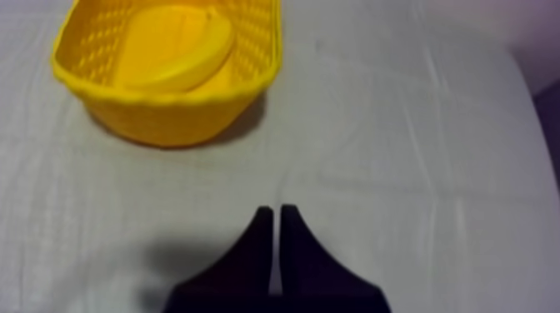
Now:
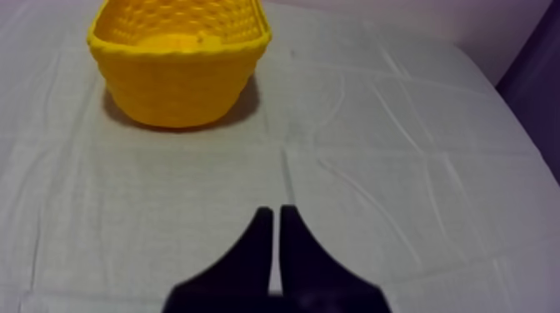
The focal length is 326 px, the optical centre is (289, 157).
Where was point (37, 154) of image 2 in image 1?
[19, 162]
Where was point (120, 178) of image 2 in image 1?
[99, 204]
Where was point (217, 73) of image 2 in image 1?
[203, 114]
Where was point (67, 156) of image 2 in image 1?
[47, 168]
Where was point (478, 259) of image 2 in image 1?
out of view
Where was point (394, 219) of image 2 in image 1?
[377, 279]
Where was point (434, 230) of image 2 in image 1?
[415, 293]
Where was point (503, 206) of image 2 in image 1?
[497, 267]
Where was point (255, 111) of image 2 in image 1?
[257, 125]
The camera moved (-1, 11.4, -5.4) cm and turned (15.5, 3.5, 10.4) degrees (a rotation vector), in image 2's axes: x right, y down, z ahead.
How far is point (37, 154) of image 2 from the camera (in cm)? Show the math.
In image 1: (19, 162)
Lens distortion: too large to triangulate
Depth by eye ≈ 25.2 cm
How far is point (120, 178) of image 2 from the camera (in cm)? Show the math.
In image 1: (99, 204)
Lens distortion: too large to triangulate
Depth by eye ≈ 26.4 cm
